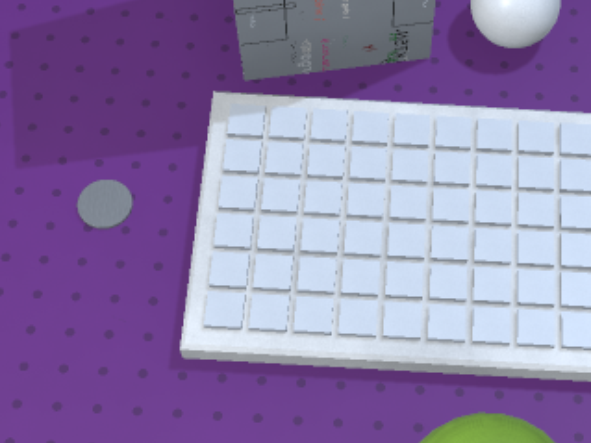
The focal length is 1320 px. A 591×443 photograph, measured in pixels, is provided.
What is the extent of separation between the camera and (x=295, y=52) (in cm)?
62.2

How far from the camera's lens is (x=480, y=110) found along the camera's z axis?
2.000 ft

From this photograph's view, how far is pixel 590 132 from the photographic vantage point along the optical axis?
0.599m

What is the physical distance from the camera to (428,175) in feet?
1.951

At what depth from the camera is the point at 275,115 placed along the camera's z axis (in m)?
0.608
